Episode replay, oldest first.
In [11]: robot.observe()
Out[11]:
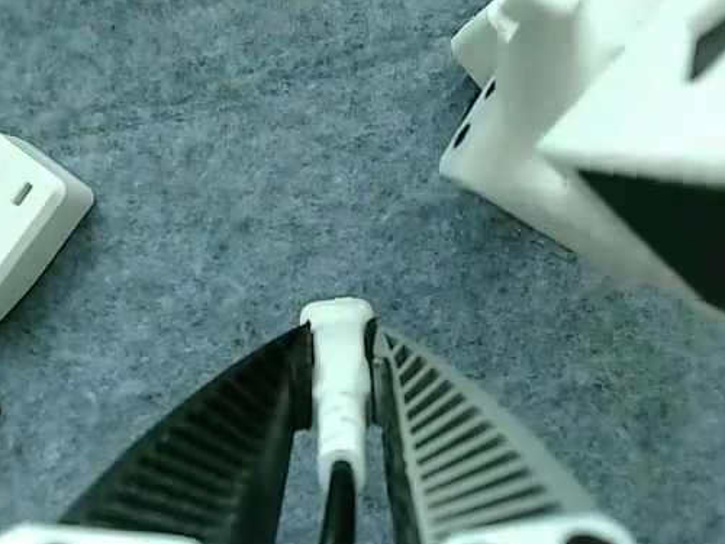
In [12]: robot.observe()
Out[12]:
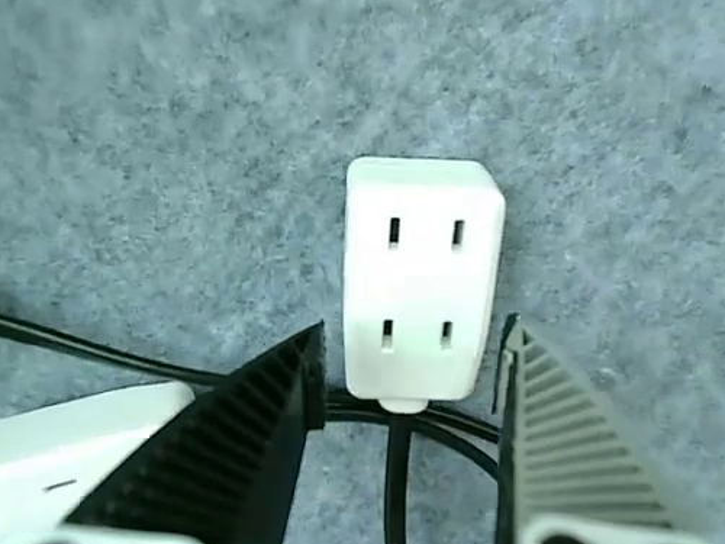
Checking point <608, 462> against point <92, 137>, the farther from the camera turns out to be point <92, 137>.
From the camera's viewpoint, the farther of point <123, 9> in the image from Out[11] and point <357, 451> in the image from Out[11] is point <123, 9> in the image from Out[11].
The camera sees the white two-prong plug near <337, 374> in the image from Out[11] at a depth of 126 millimeters.
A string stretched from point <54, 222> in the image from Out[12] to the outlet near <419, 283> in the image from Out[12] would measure 83 millimeters.
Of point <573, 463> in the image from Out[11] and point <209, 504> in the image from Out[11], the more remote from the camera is point <573, 463> in the image from Out[11].
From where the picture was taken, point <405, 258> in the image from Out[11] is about 191 millimeters away.
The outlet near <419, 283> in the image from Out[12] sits 131 millimeters from the camera.
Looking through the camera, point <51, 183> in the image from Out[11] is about 175 millimeters away.
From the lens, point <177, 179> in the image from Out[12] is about 141 millimeters away.
